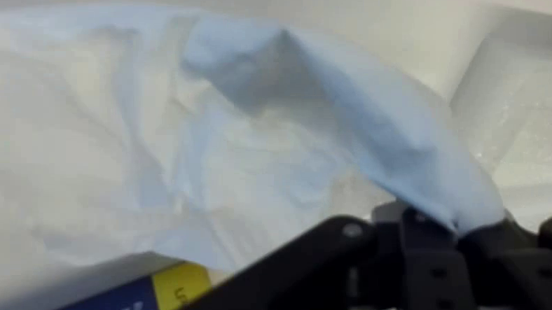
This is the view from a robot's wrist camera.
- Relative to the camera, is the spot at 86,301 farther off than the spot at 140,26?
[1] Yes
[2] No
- [1]
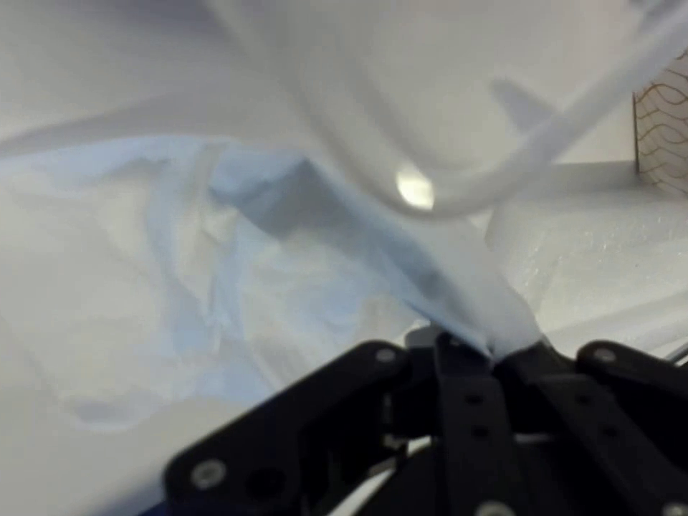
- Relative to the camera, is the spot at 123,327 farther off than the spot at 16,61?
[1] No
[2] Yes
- [2]
